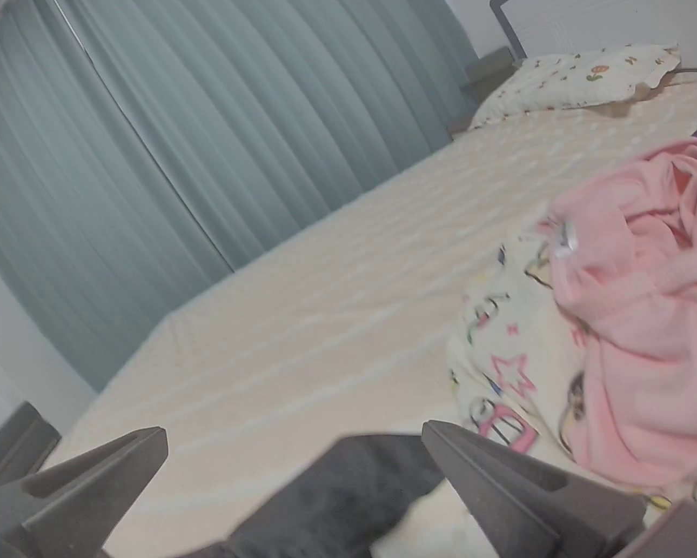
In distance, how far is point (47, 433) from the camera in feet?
3.276

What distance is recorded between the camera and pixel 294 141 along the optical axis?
4.069 ft

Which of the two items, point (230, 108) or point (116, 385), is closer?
point (116, 385)

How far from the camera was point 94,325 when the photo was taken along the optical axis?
1365mm

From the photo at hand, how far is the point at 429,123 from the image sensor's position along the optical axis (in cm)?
134.8

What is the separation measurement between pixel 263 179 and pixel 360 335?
1184mm

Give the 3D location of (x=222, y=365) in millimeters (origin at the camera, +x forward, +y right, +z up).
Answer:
(410, -201, -142)

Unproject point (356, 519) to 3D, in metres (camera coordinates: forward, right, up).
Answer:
(0.127, 0.011, -0.132)

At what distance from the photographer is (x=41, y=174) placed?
967 millimetres

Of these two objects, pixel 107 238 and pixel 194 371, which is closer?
pixel 194 371

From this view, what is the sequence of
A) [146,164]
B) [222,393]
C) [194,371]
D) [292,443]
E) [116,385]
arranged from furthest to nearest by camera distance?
[146,164] > [116,385] > [194,371] > [222,393] > [292,443]

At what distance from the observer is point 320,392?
0.262m

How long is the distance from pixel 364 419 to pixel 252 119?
1.364 m

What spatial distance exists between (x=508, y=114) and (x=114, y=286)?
2083 mm

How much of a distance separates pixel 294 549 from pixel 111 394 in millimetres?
789

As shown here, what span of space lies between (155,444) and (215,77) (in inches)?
59.56

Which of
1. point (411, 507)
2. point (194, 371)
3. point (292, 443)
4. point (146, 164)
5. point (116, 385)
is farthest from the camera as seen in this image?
point (146, 164)

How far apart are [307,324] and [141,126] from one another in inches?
56.23

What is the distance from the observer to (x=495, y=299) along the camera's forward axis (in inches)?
6.85

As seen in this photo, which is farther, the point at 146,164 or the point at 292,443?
the point at 146,164

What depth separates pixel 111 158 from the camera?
1065mm

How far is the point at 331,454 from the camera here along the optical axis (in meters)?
0.175

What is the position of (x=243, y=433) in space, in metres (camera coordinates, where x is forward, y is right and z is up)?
(0.252, -0.103, -0.161)
